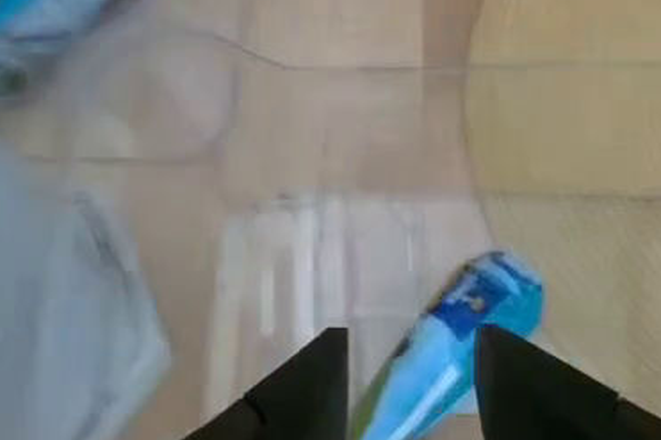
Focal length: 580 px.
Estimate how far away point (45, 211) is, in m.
0.156
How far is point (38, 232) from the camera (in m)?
0.153
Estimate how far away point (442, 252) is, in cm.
25.1
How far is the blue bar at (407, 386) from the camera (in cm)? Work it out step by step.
Physical size ≈ 2.9 cm
Edge pixels: (381, 366), (444, 416)
Size in pixels = √((444 − 381)² + (416 − 366)²) = 80 px
Distance = focal length × physical size ÷ size in pixels = 580 × 2.9 ÷ 80 = 21.0 cm
